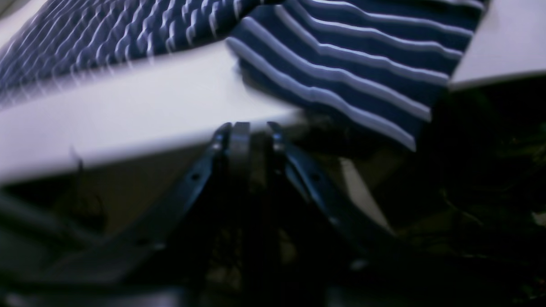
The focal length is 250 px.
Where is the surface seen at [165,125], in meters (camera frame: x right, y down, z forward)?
(-0.085, -0.023, 0.196)

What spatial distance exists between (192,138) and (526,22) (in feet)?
0.89

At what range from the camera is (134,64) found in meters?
0.25

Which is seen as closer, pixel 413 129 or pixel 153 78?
pixel 413 129

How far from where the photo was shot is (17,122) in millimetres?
233

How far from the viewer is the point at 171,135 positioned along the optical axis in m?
0.19

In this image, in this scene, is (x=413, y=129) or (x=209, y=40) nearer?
(x=413, y=129)

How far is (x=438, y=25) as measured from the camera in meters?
0.19

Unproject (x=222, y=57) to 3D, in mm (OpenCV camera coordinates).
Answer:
(-47, -89, 229)

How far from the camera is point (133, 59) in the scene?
0.828 ft

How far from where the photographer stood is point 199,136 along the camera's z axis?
0.18 meters

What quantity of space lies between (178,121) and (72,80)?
0.506 ft

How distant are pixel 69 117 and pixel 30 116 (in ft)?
0.16

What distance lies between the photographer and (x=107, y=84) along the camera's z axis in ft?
0.78

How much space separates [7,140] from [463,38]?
0.40 metres

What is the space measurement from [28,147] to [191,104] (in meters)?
0.15

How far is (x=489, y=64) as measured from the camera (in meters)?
0.17

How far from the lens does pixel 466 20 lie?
19.4 centimetres

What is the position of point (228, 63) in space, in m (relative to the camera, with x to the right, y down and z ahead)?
(-0.040, -0.081, 0.223)

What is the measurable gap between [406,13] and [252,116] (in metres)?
0.15
